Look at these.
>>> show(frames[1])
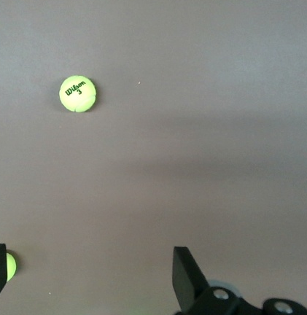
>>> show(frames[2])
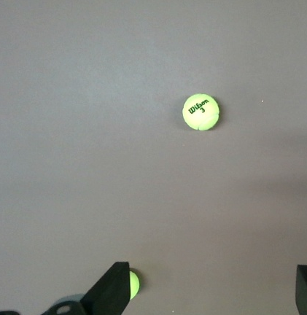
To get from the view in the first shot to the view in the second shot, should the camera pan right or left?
left
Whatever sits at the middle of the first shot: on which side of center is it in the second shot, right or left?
right
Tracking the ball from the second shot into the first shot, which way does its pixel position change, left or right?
left
